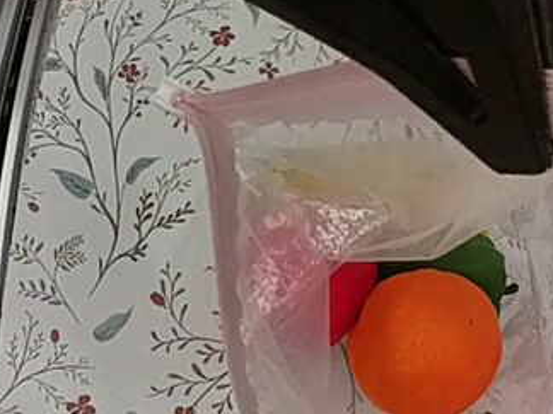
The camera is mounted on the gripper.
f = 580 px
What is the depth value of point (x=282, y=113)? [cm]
About 14.5 cm from the camera.
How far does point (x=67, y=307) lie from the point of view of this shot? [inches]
The depth is 13.7 in.
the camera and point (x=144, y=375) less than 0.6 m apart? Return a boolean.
true
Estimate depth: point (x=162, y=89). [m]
0.409 m.
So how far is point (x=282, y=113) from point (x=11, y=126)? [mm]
approx 308 mm
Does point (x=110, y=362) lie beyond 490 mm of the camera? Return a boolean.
false
